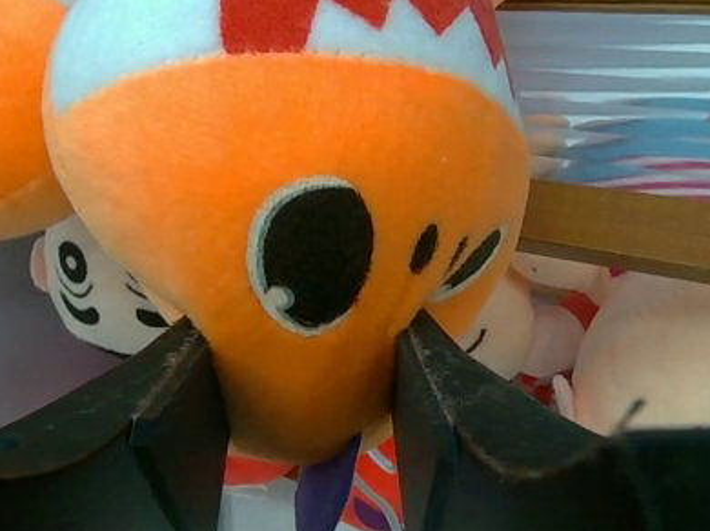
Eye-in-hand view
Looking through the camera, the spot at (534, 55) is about 8.9 inches away.
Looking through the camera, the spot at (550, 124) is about 8.5 inches away.
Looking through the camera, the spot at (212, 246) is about 4.3 inches away.
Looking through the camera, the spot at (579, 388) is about 9.3 inches away.
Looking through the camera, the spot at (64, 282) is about 13.4 inches away.
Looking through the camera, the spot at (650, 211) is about 7.3 inches away.
